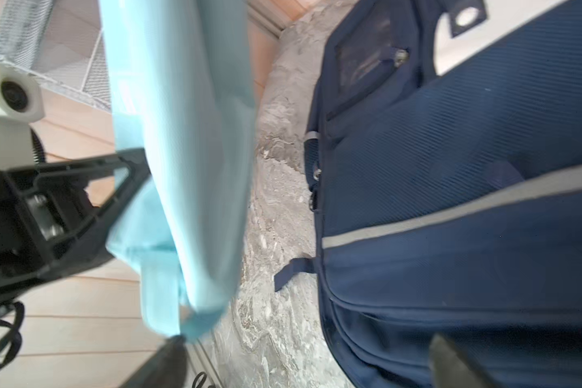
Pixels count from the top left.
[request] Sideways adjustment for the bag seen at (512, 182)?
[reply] 106 millimeters to the right
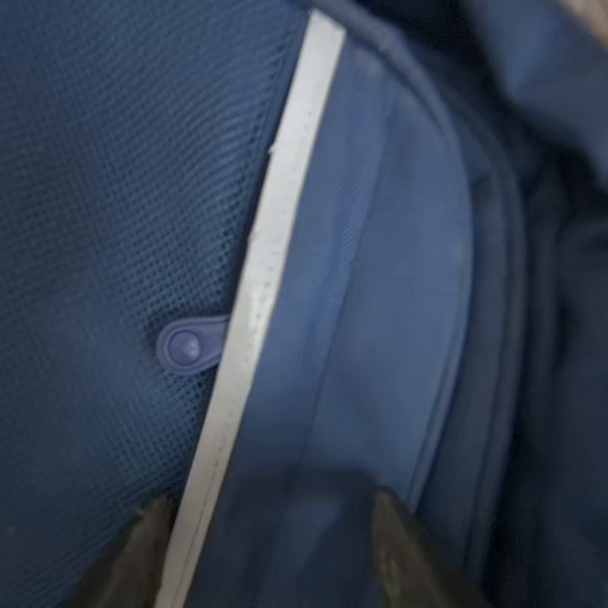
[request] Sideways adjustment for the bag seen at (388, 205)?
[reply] 31 millimeters to the right
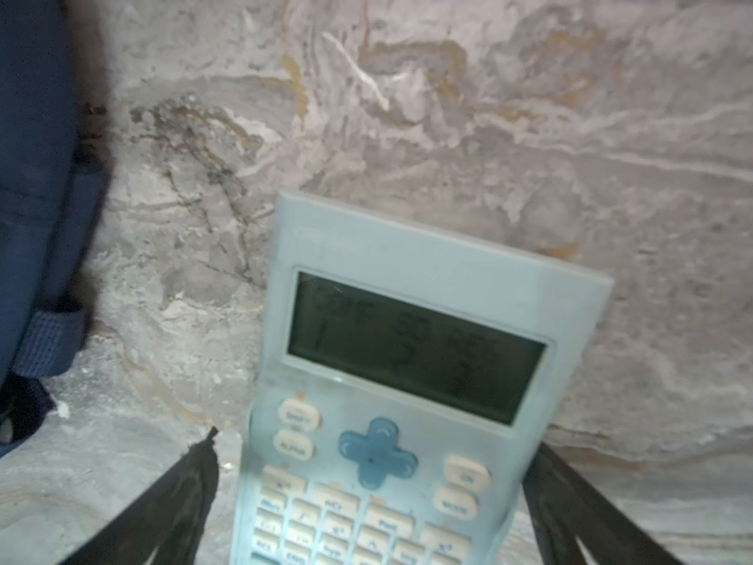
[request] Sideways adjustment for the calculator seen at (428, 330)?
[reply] 16 millimeters to the right
